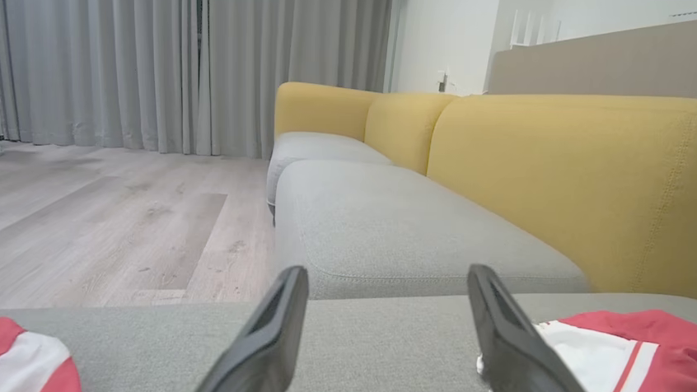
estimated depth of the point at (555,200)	3.0 ft
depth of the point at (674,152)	2.2 ft
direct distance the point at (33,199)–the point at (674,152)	7.8 ft
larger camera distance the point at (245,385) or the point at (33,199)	the point at (33,199)
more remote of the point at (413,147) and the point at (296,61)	the point at (296,61)
